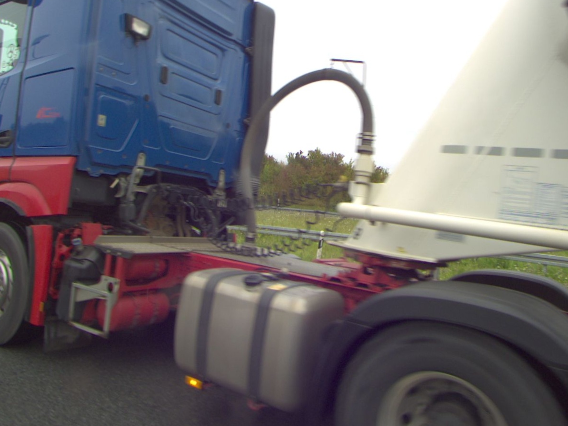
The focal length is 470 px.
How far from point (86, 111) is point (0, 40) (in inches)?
62.1

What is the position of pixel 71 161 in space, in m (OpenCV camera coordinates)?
(-1.69, -0.39, 3.78)

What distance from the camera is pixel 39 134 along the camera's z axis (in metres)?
3.87

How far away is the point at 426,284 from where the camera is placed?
11.5 feet

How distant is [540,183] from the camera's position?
266 cm

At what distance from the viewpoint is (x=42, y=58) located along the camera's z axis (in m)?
3.98

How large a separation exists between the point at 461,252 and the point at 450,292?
0.61 metres

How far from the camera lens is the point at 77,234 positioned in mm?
3542

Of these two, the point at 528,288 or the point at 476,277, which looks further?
the point at 528,288

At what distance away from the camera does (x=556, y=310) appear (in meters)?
3.38

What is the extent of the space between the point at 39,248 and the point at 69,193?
51 centimetres

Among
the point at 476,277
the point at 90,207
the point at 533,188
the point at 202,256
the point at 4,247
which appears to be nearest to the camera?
the point at 533,188

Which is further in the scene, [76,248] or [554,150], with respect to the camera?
[76,248]

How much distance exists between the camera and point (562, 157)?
2.56m

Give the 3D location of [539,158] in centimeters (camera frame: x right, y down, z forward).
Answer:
(144, -30, 261)

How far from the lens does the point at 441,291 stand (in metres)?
2.97

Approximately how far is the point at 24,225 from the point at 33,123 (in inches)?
37.4

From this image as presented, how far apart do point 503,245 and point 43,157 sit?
349 cm

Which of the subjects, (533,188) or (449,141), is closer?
(533,188)

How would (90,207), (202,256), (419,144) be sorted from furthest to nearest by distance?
(202,256) → (90,207) → (419,144)

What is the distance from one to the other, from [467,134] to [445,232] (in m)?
0.70

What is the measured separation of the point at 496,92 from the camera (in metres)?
2.95

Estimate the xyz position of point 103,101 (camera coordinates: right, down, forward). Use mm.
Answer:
(-1326, -792, 3487)
